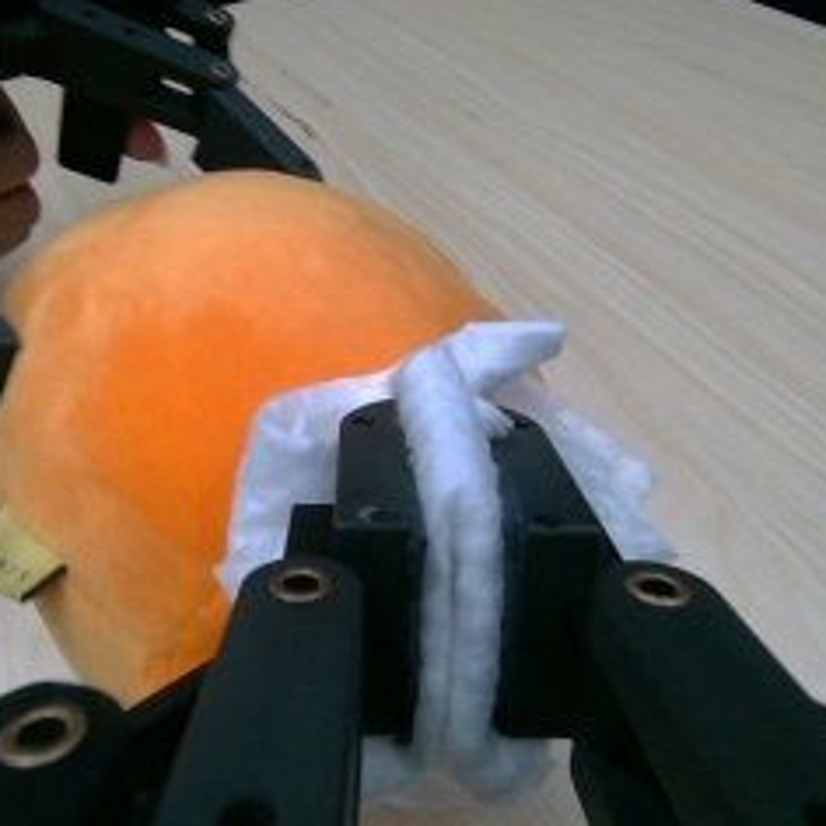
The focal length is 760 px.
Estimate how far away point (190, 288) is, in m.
0.13
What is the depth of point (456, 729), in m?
0.08
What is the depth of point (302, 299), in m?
0.12
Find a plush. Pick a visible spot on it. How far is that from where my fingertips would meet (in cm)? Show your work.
Where the fingertips would meet: at (416, 450), depth ≈ 11.2 cm
Plush: at (239, 288), depth ≈ 12.3 cm
Ahead = object depth − fingertip depth = 12.3 − 11.2 = 1.1 cm
Right of the fingertips ≈ -2.8 cm
Down from the fingertips ≈ -2.5 cm
Total distance = √(ahead² + right² + down²) = √(1.1² + (-2.8)² + (-2.5)²) = 3.9 cm
